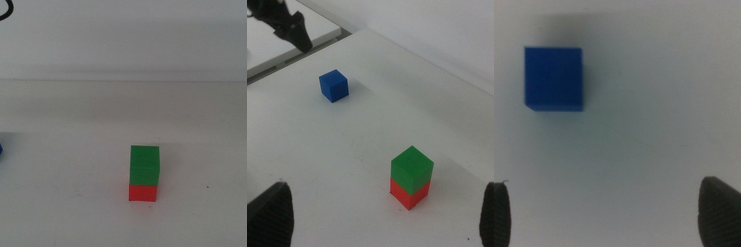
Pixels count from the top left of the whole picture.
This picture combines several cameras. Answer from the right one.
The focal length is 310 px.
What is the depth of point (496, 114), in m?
0.309
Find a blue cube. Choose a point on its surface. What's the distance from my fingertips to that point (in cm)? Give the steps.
Where the fingertips would meet: at (603, 204), depth ≈ 11.9 cm
Blue cube: at (554, 78), depth ≈ 26.1 cm
Ahead = object depth - fingertip depth = 26.1 - 11.9 = 14.2 cm
Right of the fingertips ≈ -3.7 cm
Down from the fingertips ≈ -6.9 cm
Straight-line distance = √(ahead² + right² + down²) = √(14.2² + (-3.7)² + (-6.9)²) = 16.2 cm
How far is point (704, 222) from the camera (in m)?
0.112
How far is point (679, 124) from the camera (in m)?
0.313
